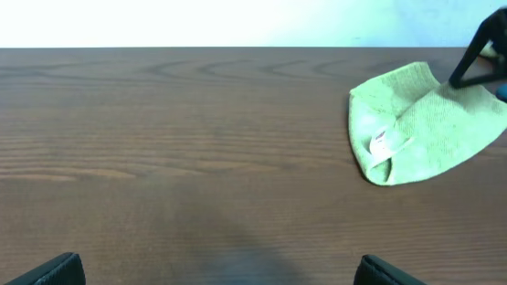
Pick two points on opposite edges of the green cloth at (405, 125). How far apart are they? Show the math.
Real span ≈ 17.7 cm
Opposite edges: (351, 147), (490, 93)
Span in pixels = √((490 - 351)² + (147 - 93)²) = 149 px
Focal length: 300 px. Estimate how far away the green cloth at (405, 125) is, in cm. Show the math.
Distance = focal length × real span / span in pixels = 300 × 17.7 / 149 = 35.6 cm
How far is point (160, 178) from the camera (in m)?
0.319
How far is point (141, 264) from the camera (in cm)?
24.7
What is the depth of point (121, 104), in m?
0.420
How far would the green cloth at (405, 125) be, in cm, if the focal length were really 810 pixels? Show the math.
Distance = focal length × real span / span in pixels = 810 × 17.7 / 149 = 96.2 cm
